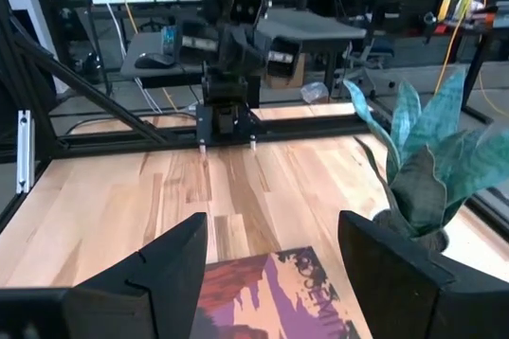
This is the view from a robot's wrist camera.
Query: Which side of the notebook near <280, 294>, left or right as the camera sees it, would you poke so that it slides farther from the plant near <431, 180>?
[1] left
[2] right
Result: [2] right
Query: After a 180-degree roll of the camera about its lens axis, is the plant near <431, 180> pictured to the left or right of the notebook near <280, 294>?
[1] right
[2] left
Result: [2] left
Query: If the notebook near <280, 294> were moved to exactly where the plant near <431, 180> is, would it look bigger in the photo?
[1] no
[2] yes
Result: [2] yes
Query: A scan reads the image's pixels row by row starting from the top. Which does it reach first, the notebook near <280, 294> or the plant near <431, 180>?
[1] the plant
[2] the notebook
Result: [1] the plant
